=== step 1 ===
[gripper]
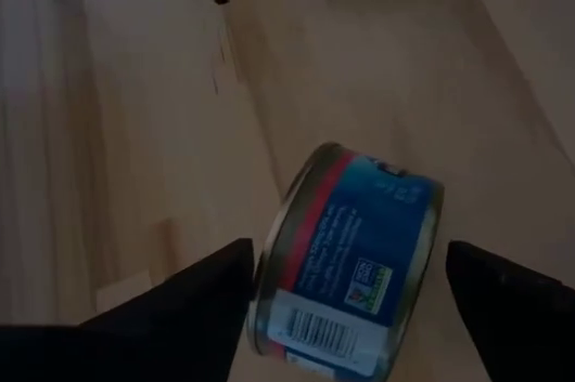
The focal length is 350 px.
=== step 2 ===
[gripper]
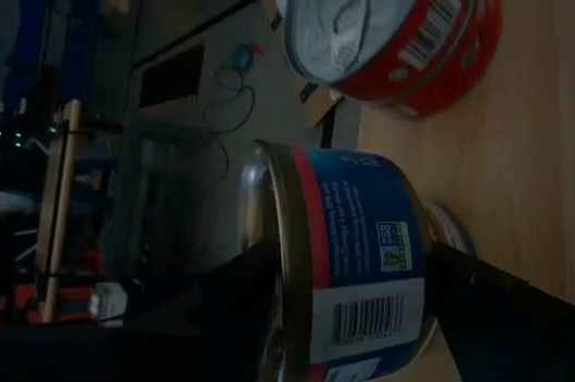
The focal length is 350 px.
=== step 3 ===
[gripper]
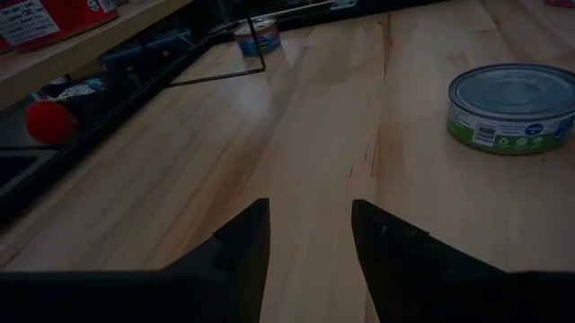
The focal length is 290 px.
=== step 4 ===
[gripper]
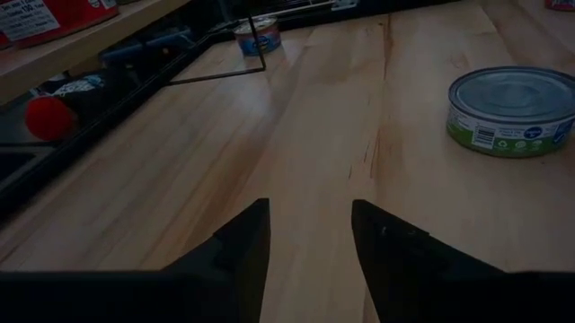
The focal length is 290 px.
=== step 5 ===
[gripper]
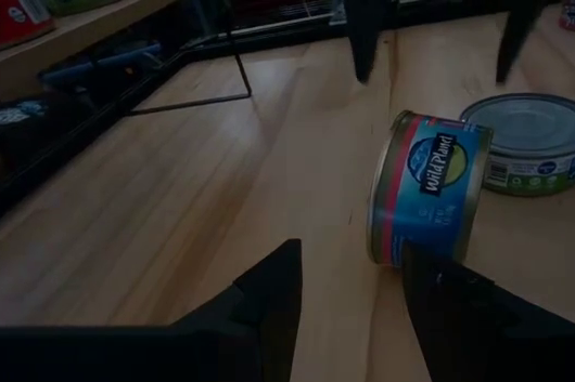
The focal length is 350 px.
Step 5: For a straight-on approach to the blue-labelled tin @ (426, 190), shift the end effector 3.3 cm right and 0.7 cm up.
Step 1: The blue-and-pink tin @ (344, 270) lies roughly 1.2 cm from the fingertips.
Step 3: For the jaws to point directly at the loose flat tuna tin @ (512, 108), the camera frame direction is up.
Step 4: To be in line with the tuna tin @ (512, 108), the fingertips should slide 14.9 cm right.
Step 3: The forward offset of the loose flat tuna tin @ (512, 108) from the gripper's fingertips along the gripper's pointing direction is 10.8 cm.
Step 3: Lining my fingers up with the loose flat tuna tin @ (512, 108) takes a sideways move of 14.6 cm right.
